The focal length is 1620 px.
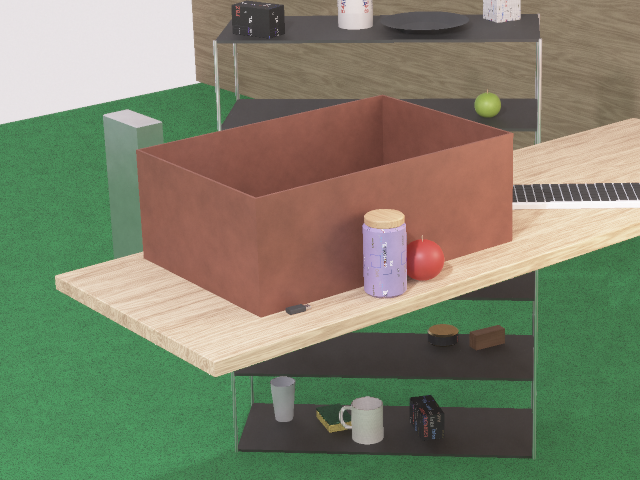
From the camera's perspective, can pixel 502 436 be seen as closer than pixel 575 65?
Yes

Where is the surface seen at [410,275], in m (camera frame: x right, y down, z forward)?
(0.166, 0.065, 2.979)

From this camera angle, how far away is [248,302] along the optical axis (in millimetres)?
2873

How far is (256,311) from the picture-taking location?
285.8 centimetres

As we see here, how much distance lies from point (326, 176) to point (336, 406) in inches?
51.12

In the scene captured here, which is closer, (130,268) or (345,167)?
(130,268)

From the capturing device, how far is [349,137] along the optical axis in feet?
11.100

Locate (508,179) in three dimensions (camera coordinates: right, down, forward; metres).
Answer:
(0.364, -0.117, 3.133)

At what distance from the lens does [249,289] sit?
2860 mm

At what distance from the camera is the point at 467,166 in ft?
10.036

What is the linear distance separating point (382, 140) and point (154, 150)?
564 millimetres

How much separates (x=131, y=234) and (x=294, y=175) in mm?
2261

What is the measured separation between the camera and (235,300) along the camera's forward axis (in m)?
2.908

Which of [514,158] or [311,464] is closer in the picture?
[514,158]

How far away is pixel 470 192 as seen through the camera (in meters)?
3.081

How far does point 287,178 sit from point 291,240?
482mm

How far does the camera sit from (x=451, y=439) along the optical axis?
437.8cm
